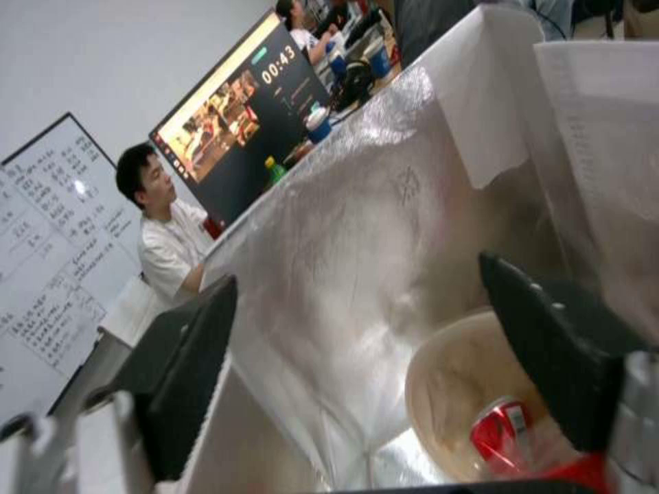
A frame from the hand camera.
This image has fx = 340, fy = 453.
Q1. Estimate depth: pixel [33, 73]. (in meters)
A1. I'd estimate 2.069 m.

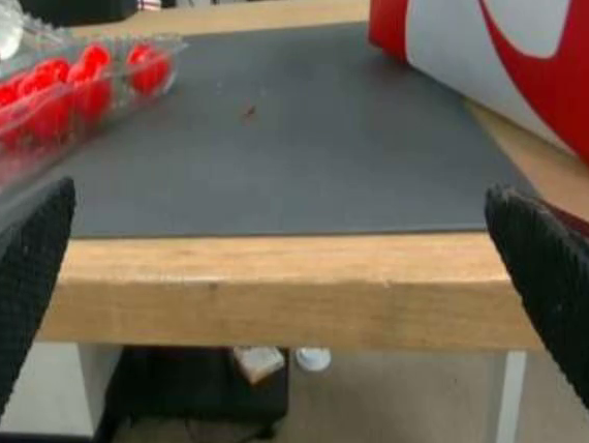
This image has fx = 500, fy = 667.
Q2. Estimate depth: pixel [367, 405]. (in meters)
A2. I'd estimate 1.230 m.

